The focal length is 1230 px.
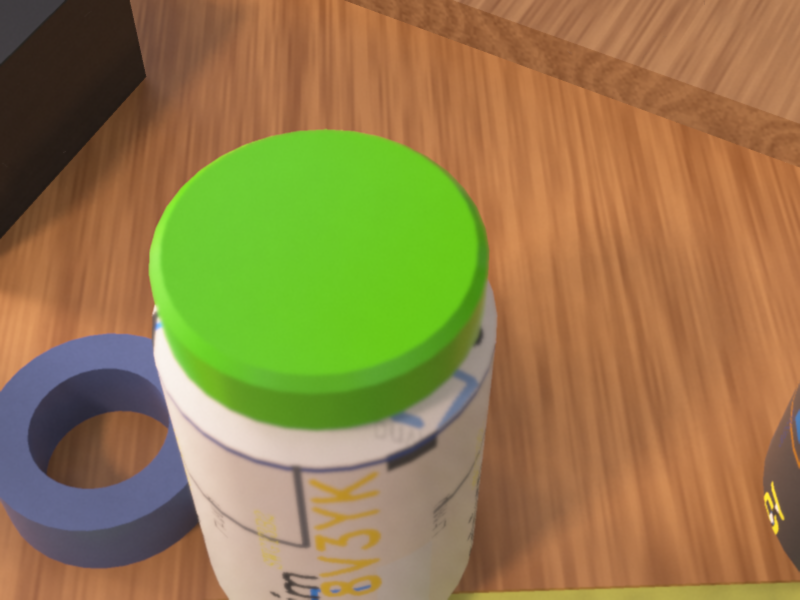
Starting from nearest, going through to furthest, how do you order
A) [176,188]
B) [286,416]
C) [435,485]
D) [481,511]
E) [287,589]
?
[286,416] < [435,485] < [287,589] < [481,511] < [176,188]

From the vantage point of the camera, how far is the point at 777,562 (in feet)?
0.924

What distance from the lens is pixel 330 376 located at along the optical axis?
186mm

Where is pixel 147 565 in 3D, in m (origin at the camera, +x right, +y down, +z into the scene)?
(-0.058, 0.061, 0.281)

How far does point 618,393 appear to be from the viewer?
12.17 inches

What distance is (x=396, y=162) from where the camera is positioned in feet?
0.697

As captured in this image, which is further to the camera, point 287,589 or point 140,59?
point 140,59

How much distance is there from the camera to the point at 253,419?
0.196m

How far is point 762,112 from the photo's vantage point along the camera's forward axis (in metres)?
0.348

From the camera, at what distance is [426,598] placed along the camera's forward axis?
25.7 centimetres

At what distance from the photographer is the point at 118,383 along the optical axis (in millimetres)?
295

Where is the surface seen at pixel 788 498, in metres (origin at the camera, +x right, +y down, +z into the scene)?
(0.085, 0.043, 0.269)

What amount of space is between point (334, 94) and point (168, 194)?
0.061 metres

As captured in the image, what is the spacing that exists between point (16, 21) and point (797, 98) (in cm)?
21.6

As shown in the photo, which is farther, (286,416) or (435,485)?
(435,485)

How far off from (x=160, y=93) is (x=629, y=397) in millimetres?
170
